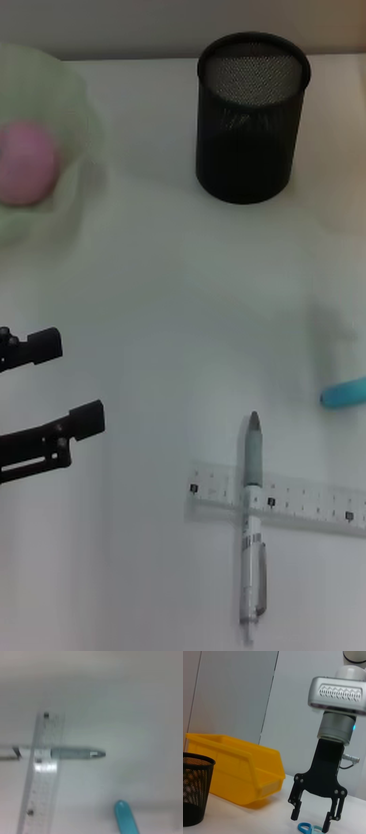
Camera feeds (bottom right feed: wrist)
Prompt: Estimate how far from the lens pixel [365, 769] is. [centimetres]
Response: 223.1 cm.

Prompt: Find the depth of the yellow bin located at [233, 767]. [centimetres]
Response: 49.5 cm.

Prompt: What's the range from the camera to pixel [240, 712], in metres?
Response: 0.769 m.

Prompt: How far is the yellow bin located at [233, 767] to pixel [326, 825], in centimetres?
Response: 21.9 cm.

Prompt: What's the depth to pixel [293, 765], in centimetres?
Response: 90.6 cm.

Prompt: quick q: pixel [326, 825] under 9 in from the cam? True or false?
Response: False.

